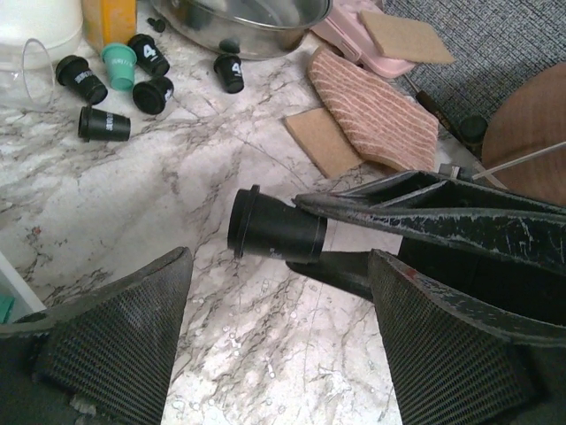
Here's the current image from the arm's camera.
State the lateral offset of the small orange bottle at pixel (x=110, y=19) with respect to the gripper tips. I need it in cm. Count left as positive. -> +17.5
Depth to the small orange bottle at pixel (x=110, y=19), please. I need it in cm. -> 36.2
